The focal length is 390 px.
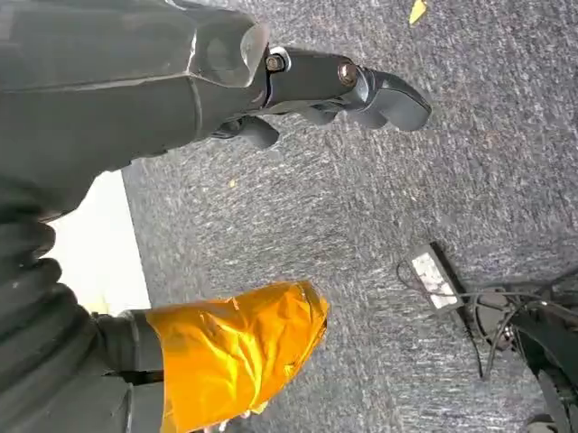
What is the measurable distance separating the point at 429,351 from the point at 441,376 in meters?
0.045

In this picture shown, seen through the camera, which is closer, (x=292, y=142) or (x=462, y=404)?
(x=462, y=404)

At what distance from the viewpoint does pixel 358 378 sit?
744 mm

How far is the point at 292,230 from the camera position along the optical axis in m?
0.833

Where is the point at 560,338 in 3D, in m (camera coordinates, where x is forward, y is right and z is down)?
(0.341, 0.258, 0.117)

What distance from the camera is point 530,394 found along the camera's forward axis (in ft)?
1.775

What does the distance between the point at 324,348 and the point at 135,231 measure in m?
0.764

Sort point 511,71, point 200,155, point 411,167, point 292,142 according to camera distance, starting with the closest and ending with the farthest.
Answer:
point 511,71 → point 411,167 → point 292,142 → point 200,155

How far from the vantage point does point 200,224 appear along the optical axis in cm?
103.8

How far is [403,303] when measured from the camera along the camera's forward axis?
66.9 centimetres

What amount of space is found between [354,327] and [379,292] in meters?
0.094

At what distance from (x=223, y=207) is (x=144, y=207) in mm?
371

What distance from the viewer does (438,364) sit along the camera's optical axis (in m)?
0.633

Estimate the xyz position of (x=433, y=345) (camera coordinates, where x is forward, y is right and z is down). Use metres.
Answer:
(0.636, 0.245, 0.220)

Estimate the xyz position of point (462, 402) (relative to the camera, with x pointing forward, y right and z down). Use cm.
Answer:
(61.2, 28.8, 31.0)

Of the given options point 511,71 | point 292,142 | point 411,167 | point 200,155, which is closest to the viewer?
point 511,71

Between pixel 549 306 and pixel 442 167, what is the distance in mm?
258

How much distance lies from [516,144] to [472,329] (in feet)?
0.963

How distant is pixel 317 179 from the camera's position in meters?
0.785

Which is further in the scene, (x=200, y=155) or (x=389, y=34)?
(x=200, y=155)

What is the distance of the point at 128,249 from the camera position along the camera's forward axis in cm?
128.4

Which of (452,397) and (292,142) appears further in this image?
(292,142)

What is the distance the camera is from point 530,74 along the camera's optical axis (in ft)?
1.666
